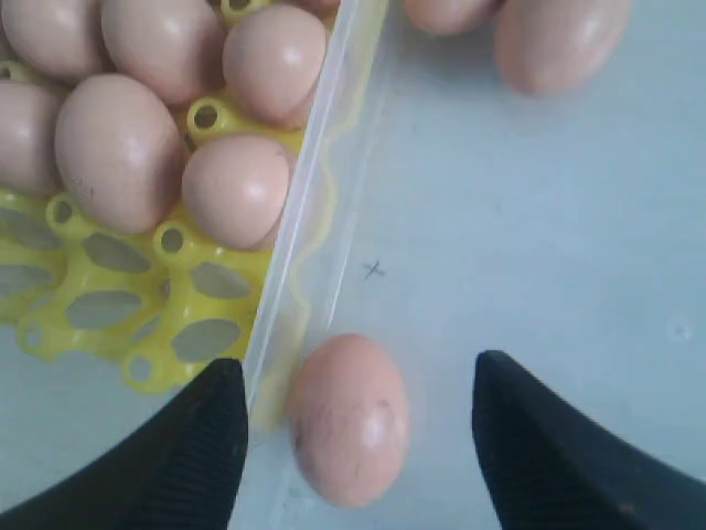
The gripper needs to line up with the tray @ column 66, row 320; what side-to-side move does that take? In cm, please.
left 11.0 centimeters
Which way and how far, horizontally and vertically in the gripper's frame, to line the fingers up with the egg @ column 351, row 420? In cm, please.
left 0.1 centimeters, down 4.2 centimeters
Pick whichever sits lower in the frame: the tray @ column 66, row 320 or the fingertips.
the fingertips
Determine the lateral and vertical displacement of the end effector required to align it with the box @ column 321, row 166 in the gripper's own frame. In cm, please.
left 1.1 centimeters, up 3.2 centimeters
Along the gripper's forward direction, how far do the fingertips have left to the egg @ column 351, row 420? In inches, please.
around 1.8 inches
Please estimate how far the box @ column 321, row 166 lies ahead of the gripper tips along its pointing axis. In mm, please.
around 90 millimeters
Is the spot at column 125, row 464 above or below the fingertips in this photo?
below
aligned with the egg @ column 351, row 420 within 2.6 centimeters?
no
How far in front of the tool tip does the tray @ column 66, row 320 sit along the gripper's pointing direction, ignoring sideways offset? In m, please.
around 0.088 meters
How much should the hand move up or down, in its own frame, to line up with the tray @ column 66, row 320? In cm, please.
down 2.8 centimeters
